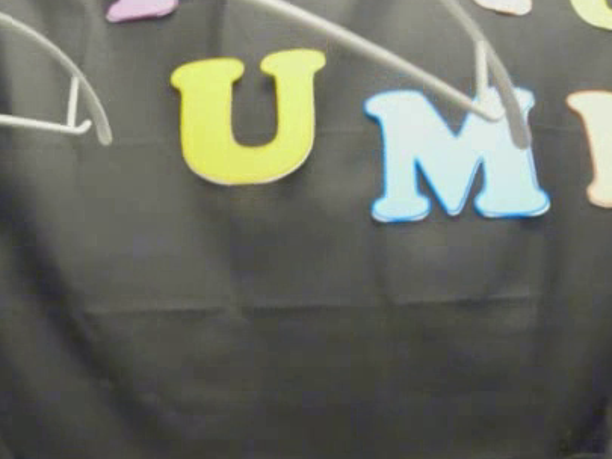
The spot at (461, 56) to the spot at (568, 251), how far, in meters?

0.219m

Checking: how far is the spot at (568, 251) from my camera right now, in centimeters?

39.0cm

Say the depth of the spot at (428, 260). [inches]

15.8in

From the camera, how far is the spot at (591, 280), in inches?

15.2in

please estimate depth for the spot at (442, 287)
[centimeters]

40.5cm

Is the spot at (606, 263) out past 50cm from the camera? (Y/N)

N

